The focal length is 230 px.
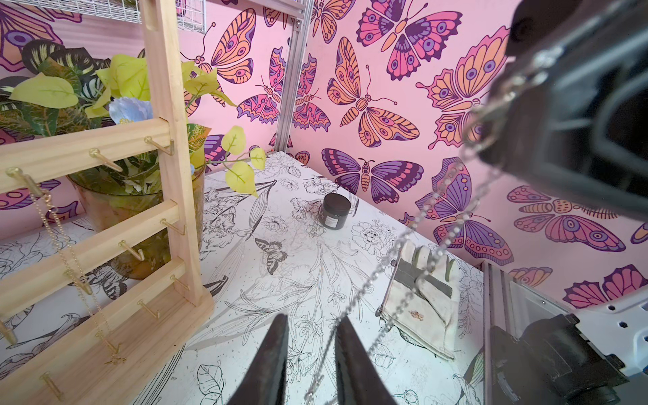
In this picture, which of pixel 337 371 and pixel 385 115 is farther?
pixel 385 115

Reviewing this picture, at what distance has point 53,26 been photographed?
32.5 centimetres

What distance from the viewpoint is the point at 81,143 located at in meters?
0.161

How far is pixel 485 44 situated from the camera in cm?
47.6

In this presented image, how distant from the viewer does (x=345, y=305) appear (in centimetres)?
42.2

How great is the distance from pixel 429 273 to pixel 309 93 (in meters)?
0.608

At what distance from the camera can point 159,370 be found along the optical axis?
284mm

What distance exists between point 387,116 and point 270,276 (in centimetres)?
50.2

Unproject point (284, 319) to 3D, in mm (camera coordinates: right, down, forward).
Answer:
(-11, 44, 88)

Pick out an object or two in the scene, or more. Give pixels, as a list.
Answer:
- fine metal chain necklace [419, 217]

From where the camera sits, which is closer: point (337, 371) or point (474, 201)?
point (337, 371)

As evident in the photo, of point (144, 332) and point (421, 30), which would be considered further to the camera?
point (421, 30)

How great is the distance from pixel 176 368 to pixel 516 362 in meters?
0.497

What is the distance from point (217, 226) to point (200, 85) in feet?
0.868

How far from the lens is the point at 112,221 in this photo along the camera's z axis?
291 millimetres

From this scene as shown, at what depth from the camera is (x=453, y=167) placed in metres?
0.587

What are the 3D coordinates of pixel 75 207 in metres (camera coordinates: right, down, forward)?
(-0.462, 0.017, 0.441)

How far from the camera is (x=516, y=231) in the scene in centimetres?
56.3
